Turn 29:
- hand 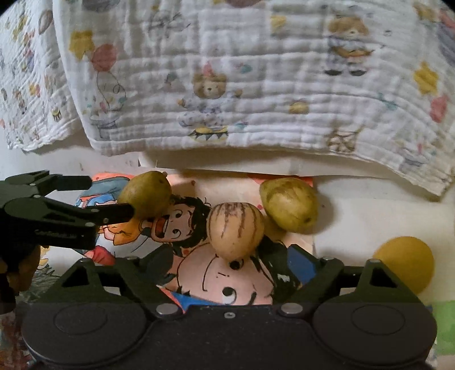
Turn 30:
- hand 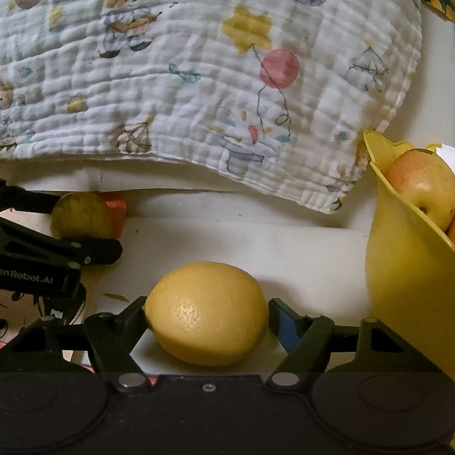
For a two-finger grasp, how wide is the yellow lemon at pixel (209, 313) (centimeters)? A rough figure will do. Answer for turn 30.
6
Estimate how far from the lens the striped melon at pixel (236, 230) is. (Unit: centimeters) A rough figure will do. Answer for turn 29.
17
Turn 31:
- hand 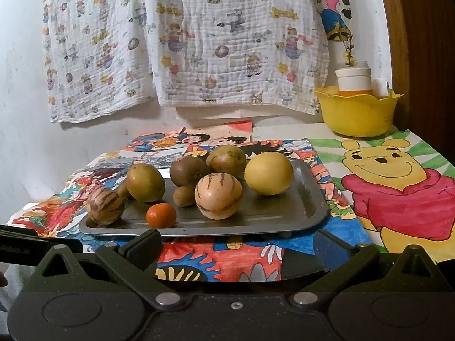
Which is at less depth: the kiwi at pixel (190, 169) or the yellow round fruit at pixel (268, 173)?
yellow round fruit
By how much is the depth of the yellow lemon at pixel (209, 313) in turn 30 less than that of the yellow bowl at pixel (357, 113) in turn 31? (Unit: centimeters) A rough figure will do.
31
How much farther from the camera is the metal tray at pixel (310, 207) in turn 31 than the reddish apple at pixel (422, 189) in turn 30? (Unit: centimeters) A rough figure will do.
14
